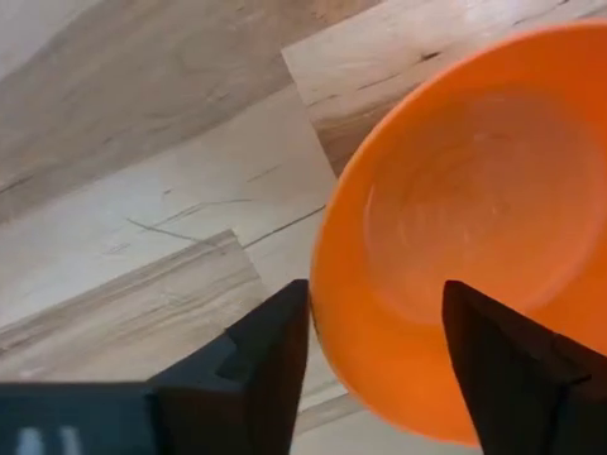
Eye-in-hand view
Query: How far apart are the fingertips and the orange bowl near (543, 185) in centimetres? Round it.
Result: about 7 cm
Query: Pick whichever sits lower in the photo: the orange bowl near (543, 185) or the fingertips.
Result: the fingertips
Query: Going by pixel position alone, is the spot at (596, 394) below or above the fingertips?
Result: below
